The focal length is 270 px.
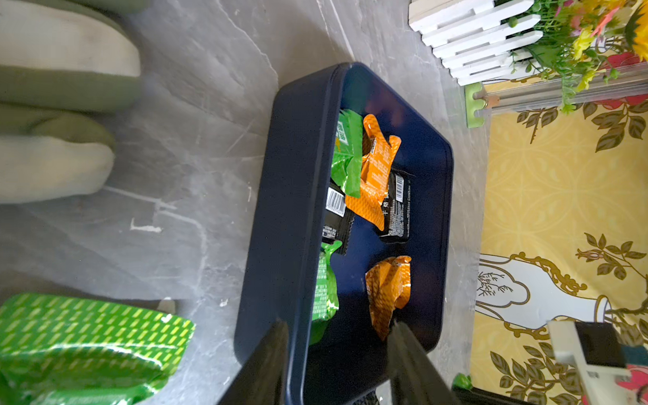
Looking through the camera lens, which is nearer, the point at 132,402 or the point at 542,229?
the point at 132,402

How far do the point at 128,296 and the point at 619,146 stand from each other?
788 millimetres

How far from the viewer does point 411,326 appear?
272mm

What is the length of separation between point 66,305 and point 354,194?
0.570 feet

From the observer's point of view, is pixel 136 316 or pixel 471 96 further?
pixel 471 96

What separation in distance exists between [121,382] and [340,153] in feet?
0.534

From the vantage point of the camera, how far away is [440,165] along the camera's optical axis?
0.908 ft

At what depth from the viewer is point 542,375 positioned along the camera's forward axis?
1.716 feet

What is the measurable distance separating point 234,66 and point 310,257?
116 millimetres

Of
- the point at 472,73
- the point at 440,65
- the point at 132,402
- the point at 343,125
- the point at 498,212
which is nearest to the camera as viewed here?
the point at 132,402

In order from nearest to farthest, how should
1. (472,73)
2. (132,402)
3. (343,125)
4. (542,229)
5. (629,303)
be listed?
(132,402), (343,125), (472,73), (629,303), (542,229)

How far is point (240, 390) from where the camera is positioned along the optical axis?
0.067m

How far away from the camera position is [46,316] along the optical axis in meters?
0.107

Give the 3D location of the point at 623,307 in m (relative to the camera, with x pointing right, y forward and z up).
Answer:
(0.539, 0.467, -0.176)

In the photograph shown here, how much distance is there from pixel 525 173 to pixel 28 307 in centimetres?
76.5

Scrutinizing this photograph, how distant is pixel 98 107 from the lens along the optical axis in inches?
4.29

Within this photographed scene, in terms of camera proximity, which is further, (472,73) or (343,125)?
(472,73)

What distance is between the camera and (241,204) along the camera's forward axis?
0.168m

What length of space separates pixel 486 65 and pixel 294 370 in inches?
17.59

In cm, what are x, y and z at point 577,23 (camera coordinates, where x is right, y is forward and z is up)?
(28.1, 27.3, 18.5)

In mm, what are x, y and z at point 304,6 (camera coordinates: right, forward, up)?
(-15, 196, 140)

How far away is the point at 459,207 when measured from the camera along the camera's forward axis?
18.59 inches

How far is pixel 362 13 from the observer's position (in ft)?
0.812
